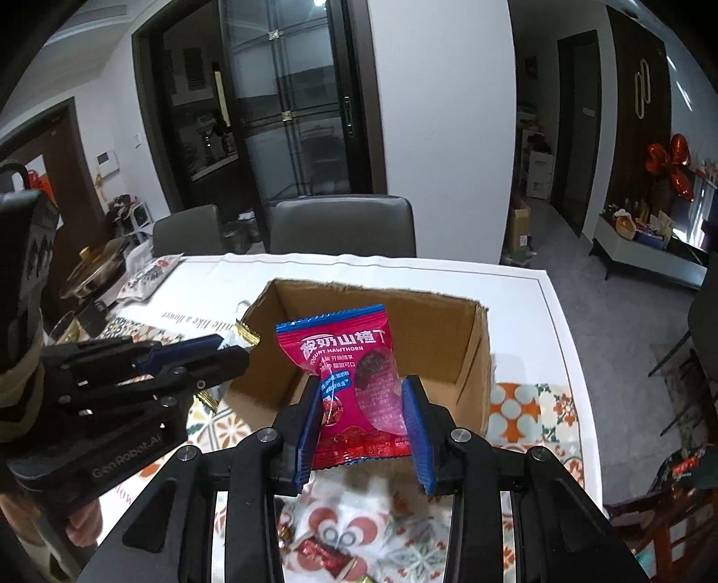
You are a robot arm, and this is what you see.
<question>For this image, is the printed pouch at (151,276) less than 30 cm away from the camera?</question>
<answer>no</answer>
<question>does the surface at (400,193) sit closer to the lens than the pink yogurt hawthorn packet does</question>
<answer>no</answer>
